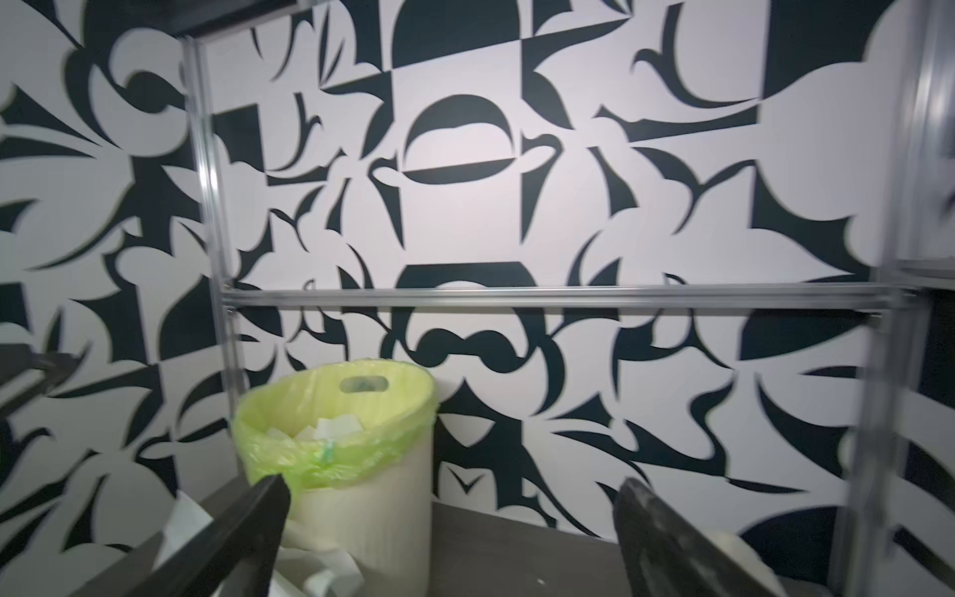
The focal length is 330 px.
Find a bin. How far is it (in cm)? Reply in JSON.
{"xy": [359, 477], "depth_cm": 34.7}
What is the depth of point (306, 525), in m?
0.354
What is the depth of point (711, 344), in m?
0.507
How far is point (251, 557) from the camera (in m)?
0.080
